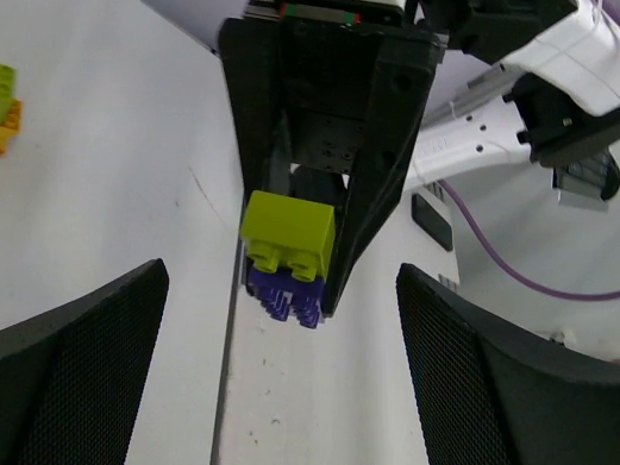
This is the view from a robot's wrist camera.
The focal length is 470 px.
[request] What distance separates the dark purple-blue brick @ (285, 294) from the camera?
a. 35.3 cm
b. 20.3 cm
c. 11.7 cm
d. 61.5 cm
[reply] b
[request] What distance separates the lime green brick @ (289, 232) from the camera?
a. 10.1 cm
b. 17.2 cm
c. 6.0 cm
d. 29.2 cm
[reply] b
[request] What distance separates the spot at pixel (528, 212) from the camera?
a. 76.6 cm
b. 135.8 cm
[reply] b
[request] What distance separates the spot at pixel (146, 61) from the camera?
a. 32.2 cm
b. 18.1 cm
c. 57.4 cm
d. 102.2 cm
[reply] c
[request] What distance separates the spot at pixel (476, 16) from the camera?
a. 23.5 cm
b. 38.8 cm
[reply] a
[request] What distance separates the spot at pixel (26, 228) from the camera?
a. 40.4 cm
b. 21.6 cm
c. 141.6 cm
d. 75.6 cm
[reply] a
